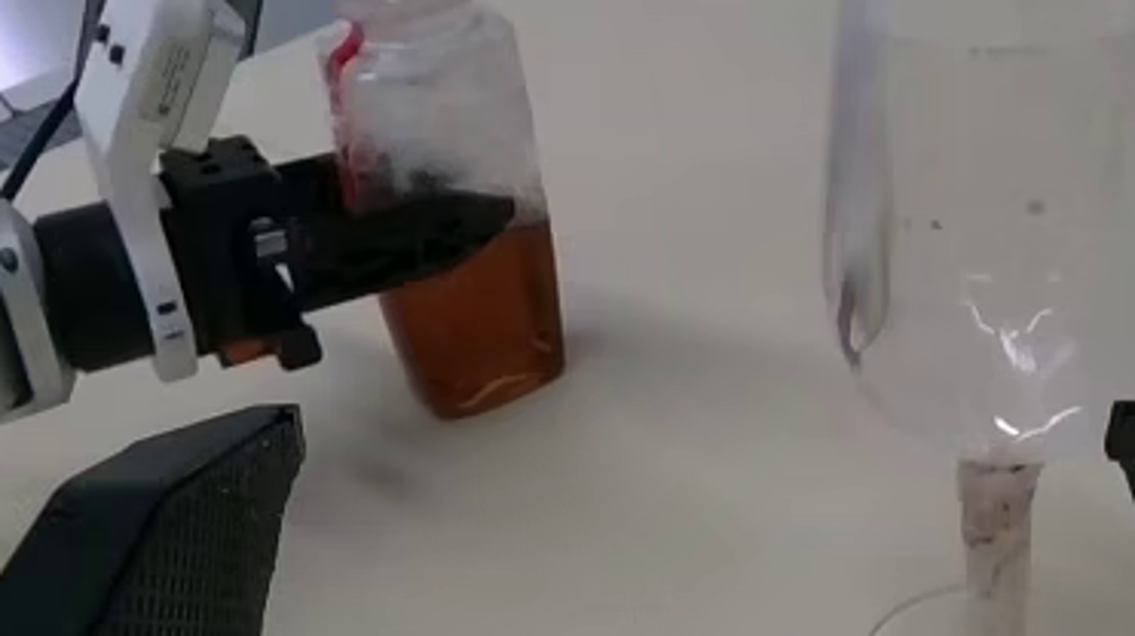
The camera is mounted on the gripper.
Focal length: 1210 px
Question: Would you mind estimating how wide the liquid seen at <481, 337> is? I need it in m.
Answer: 0.057 m

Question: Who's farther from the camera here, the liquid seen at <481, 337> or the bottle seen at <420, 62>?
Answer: the liquid

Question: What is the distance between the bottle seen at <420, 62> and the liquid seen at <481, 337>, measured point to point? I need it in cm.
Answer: 9.8 cm

